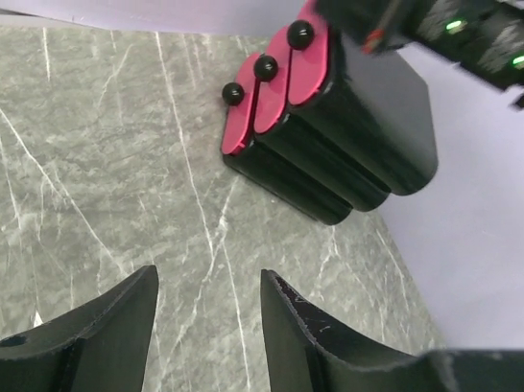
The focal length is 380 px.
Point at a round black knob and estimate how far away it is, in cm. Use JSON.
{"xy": [299, 34], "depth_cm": 40.0}
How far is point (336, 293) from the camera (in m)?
0.55
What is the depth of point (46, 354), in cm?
6.4
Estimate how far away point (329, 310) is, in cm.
53.1
